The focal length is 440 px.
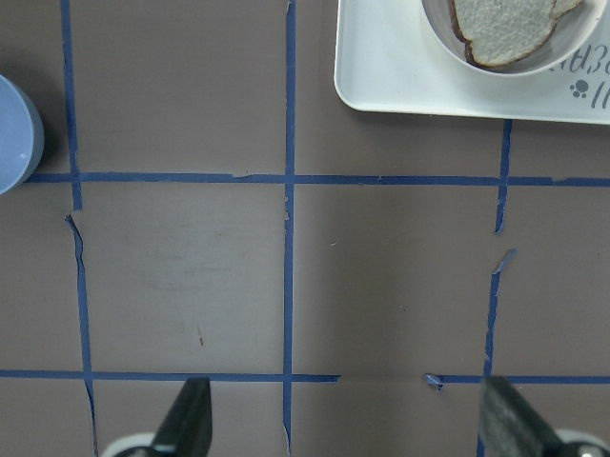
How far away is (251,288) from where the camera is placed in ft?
1.696

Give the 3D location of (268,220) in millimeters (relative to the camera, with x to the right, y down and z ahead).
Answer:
(-45, -11, 505)

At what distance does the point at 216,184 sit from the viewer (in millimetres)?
499

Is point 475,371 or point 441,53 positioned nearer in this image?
point 441,53

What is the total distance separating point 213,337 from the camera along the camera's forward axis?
0.526 meters

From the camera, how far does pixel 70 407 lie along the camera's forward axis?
0.539 m

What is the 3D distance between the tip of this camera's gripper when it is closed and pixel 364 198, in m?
0.357

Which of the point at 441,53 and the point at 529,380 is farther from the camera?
the point at 529,380

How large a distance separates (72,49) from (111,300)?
0.282 metres

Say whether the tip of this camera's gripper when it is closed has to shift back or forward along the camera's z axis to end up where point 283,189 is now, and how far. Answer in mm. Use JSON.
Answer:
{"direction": "forward", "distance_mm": 340}

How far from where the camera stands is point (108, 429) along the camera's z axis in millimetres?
544

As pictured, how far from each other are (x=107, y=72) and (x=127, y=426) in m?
0.418

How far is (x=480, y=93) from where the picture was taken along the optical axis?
0.483m

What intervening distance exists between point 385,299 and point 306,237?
0.388ft

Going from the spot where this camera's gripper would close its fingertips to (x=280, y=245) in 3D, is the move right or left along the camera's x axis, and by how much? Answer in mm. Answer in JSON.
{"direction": "left", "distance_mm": 43}

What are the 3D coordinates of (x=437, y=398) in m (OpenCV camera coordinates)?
(0.158, 0.205, 0.537)

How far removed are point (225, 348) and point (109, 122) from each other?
0.291 meters

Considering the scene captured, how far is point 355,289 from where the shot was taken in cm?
51.7

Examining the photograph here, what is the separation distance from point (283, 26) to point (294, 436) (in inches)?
18.88

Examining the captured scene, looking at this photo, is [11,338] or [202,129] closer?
[202,129]

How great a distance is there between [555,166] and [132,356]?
0.536 meters

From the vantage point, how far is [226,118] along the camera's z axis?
1.601 ft

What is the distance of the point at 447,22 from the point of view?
1.527 ft

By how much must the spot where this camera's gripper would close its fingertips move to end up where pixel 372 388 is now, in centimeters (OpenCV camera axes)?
(6.6, 13.5, 37.6)

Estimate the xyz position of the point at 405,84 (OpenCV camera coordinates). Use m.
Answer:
(0.107, -0.159, 0.481)
